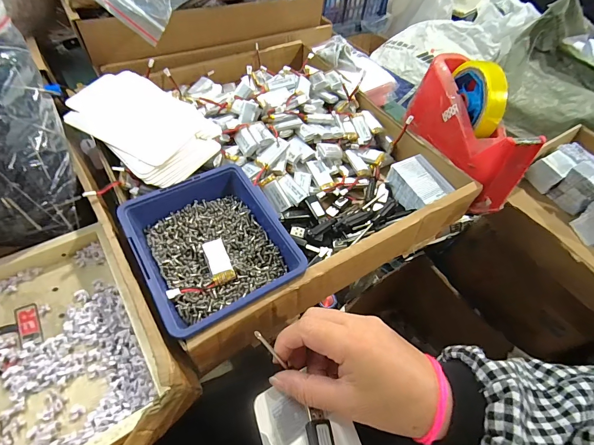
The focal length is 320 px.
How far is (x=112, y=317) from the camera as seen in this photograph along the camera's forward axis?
281 millimetres

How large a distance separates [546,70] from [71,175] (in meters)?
1.32

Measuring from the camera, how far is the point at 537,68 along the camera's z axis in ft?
3.43

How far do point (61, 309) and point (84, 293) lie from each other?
2.1cm

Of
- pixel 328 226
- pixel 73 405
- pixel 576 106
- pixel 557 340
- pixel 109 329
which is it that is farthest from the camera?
pixel 576 106

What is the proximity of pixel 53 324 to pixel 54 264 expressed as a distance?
66mm

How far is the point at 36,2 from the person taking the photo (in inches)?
17.98

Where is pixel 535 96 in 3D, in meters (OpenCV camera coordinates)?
(0.762, -0.403, 1.039)

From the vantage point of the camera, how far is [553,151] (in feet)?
2.21

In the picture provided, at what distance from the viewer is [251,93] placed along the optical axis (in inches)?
16.58

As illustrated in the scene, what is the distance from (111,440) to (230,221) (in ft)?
0.63

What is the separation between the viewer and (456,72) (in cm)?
41.5

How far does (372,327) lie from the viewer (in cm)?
22.1

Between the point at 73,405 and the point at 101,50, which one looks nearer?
the point at 73,405

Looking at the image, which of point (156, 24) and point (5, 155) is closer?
point (5, 155)

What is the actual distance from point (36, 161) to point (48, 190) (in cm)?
2.7

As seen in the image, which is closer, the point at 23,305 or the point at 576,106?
the point at 23,305

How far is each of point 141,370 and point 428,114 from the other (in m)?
0.44

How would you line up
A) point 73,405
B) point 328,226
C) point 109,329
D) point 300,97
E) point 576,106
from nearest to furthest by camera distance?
point 73,405, point 109,329, point 328,226, point 300,97, point 576,106

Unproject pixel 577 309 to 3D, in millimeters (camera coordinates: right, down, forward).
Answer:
(530, 164, 613)

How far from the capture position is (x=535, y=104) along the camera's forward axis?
40.25 inches

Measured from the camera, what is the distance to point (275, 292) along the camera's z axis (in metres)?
0.27

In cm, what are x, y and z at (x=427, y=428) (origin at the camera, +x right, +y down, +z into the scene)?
(8.2, 12.9, 20.3)
